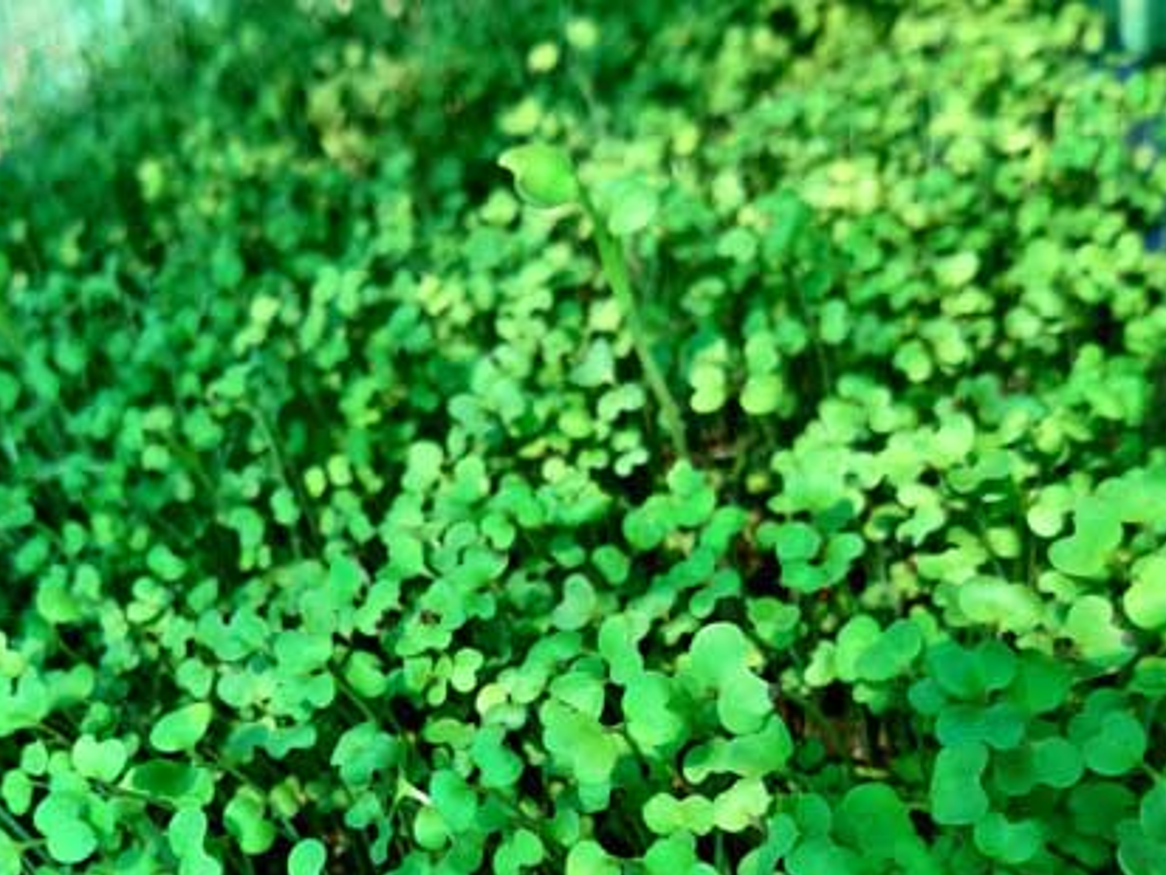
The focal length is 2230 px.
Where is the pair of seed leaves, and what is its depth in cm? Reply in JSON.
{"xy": [568, 190], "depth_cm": 39.3}
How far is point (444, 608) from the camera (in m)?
0.399
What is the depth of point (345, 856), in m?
0.434
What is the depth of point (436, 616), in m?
0.410
